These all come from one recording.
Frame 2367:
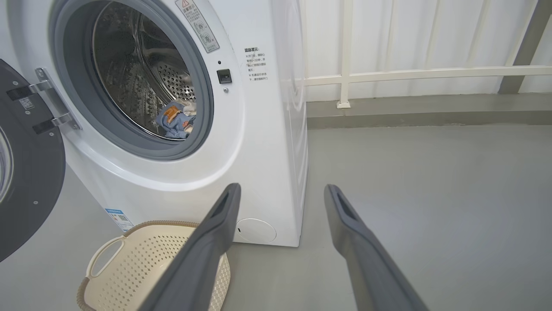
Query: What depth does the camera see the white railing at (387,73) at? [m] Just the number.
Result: 1.013
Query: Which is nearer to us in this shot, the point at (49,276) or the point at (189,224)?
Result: point at (189,224)
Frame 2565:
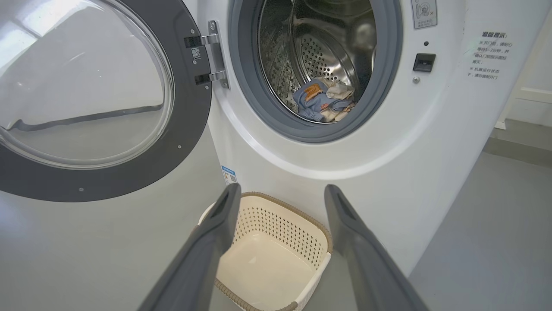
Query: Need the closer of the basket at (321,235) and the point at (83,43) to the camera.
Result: point at (83,43)
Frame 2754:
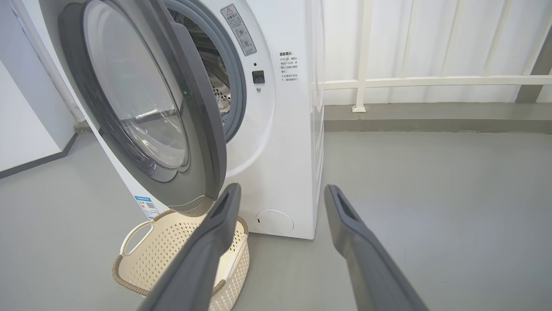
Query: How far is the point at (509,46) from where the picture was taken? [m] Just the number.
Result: 0.877
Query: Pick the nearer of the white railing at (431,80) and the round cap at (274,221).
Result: round cap
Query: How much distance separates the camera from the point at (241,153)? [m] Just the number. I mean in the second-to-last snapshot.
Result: 0.562
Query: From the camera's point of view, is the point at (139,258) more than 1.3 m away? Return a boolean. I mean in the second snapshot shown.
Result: False
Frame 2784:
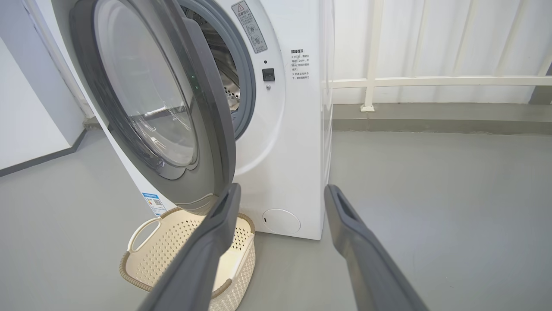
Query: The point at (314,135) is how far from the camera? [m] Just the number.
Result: 0.402
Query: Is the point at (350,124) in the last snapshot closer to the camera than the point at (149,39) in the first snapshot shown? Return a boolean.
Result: False
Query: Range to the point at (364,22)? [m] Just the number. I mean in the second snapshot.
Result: 0.544
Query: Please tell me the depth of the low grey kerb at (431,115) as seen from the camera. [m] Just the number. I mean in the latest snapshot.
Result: 1.038
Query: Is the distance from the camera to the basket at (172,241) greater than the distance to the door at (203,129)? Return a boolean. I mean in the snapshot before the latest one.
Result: True
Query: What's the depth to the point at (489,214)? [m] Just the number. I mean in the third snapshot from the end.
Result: 0.589
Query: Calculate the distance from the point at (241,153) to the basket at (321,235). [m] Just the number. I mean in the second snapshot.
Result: 0.281
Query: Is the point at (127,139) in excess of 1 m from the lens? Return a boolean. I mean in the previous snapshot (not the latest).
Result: False
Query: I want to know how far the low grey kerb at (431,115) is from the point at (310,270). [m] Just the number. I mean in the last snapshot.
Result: 0.990
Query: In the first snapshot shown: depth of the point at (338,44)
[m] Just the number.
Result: 0.979
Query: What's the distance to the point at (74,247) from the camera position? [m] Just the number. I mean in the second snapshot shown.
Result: 0.586
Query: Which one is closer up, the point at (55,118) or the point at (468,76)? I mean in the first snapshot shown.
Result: point at (55,118)
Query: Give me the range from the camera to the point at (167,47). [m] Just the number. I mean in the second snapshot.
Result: 0.378
